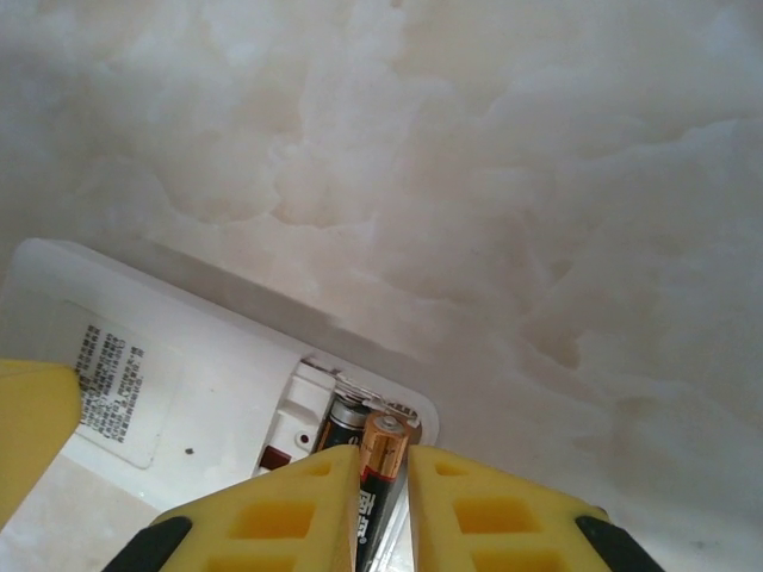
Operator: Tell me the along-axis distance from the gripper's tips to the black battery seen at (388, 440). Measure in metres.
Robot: 0.013 meters
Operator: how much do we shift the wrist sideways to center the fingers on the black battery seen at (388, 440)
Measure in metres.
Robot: 0.001 meters to the right
